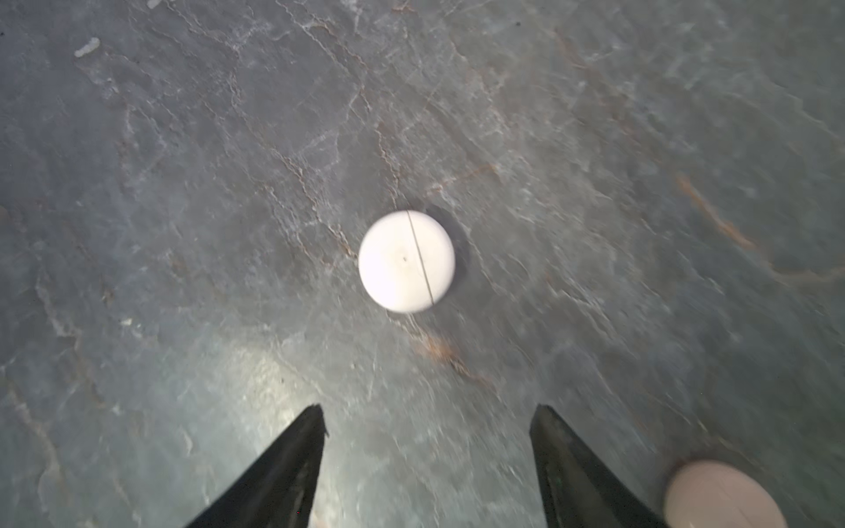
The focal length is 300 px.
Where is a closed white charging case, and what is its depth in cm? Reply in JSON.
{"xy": [407, 261], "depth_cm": 14.8}
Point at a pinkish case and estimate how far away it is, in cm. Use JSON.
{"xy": [722, 496], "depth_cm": 14.1}
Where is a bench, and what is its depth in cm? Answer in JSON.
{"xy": [182, 183], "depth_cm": 17.4}
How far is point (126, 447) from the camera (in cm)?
15.9
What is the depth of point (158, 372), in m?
0.163
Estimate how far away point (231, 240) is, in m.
0.170
